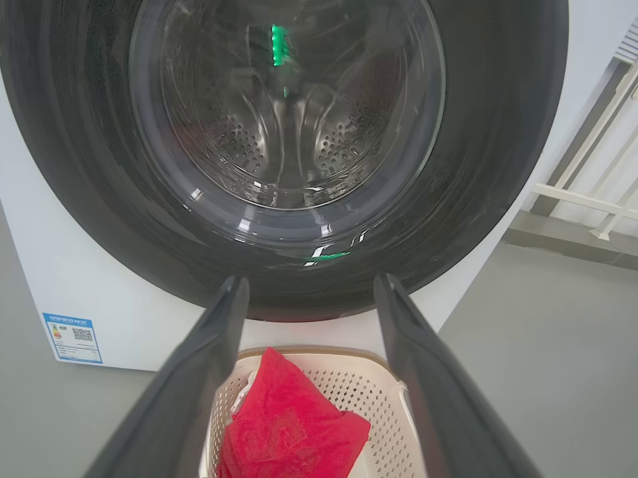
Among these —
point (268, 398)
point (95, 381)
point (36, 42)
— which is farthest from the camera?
point (95, 381)

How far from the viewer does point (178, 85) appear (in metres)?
0.310

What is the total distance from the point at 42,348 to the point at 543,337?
112.2 centimetres

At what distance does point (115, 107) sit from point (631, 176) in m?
1.709

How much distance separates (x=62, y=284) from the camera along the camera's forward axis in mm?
405

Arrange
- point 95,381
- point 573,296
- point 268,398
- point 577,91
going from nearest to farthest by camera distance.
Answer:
point 577,91 < point 268,398 < point 95,381 < point 573,296

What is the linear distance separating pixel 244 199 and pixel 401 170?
18.6 cm

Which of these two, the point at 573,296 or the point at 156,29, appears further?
the point at 573,296

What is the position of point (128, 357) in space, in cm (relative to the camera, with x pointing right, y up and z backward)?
(-29.8, -18.6, -49.8)

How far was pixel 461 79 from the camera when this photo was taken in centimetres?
28.2

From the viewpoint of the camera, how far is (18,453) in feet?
1.324

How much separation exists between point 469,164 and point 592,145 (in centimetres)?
131.3

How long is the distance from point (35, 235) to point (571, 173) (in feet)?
5.496

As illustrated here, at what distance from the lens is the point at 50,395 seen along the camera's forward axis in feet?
1.550

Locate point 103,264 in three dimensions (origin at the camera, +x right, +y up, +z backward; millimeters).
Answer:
(-267, -32, -390)

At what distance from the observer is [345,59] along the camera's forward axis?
31.0 cm

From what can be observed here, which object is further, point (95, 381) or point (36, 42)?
point (95, 381)

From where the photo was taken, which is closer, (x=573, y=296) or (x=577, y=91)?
(x=577, y=91)

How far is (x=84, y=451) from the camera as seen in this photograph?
16.83 inches

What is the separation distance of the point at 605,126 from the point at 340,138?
134.5 cm

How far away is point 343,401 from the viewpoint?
54.4 cm

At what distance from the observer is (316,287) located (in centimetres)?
39.6

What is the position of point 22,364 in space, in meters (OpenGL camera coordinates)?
(-0.478, -0.203, -0.495)
